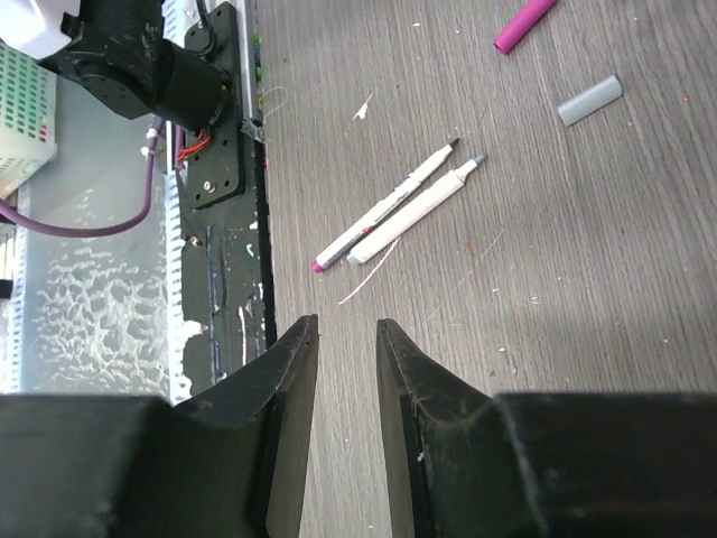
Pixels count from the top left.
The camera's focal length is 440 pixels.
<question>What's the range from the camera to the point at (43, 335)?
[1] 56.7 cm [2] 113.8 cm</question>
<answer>1</answer>
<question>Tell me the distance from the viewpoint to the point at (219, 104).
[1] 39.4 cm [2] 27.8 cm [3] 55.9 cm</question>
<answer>1</answer>
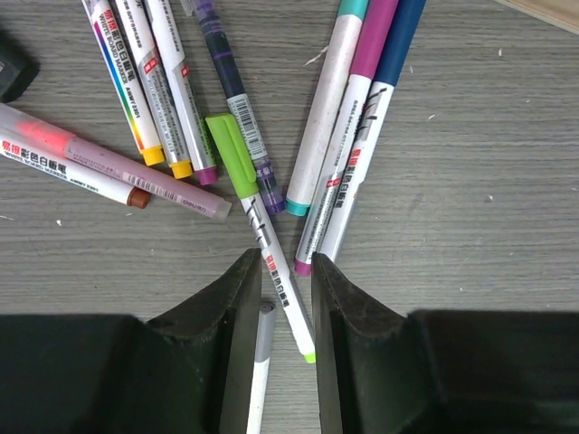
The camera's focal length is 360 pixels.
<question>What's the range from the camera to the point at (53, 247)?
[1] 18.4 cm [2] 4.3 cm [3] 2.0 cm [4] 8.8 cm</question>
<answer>1</answer>
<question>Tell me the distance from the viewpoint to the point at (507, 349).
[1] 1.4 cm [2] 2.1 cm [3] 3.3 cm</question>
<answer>3</answer>
